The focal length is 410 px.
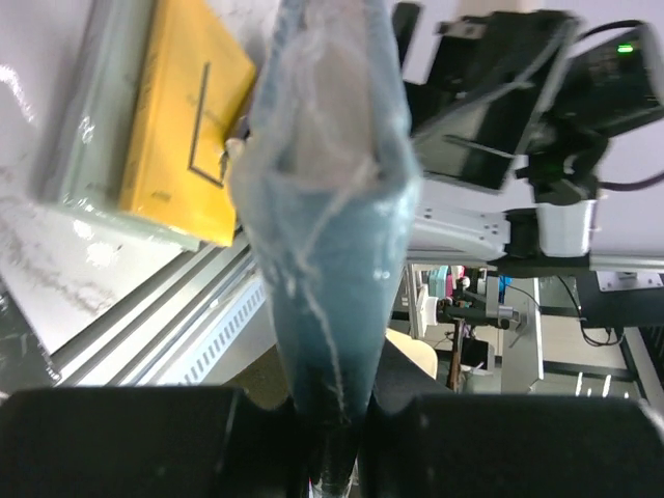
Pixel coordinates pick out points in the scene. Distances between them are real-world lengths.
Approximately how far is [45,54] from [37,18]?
2.3 cm

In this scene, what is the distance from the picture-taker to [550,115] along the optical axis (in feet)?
1.008

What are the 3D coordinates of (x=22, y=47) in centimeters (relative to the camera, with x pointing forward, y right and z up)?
(27.2, -21.3, 13.7)

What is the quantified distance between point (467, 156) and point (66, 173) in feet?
0.889

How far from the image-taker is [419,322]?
1556 mm

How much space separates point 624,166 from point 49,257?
0.849 meters

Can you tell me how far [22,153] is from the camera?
0.896 ft

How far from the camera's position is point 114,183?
1.040ft

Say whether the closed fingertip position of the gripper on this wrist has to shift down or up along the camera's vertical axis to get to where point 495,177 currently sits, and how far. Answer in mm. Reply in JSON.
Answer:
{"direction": "up", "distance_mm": 62}

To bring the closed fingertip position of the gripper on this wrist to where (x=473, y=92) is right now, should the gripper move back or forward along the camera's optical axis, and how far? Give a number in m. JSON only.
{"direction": "forward", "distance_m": 0.068}

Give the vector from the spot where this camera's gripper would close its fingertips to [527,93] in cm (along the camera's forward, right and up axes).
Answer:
(7.6, 10.8, 10.6)

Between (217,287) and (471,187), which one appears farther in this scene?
(217,287)

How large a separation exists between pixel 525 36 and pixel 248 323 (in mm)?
431

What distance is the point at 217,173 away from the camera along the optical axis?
0.413 meters

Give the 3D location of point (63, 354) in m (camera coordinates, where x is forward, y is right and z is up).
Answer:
(0.305, -0.208, -0.079)

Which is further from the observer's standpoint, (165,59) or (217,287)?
(217,287)

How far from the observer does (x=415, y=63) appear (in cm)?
74.2

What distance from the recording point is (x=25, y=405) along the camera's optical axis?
1.71 inches

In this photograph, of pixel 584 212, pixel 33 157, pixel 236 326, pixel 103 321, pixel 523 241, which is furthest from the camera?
pixel 523 241

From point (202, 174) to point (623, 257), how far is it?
0.818 meters

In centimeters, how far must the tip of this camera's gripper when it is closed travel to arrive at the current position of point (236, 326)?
3.7

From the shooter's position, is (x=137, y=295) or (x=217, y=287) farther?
(x=217, y=287)

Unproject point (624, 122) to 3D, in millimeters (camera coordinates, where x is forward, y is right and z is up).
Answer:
(287, 205, 91)

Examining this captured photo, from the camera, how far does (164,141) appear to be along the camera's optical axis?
1.117ft

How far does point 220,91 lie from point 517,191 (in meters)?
0.602

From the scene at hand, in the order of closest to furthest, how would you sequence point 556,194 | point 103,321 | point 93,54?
point 93,54 → point 103,321 → point 556,194

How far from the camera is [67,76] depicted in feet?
0.985
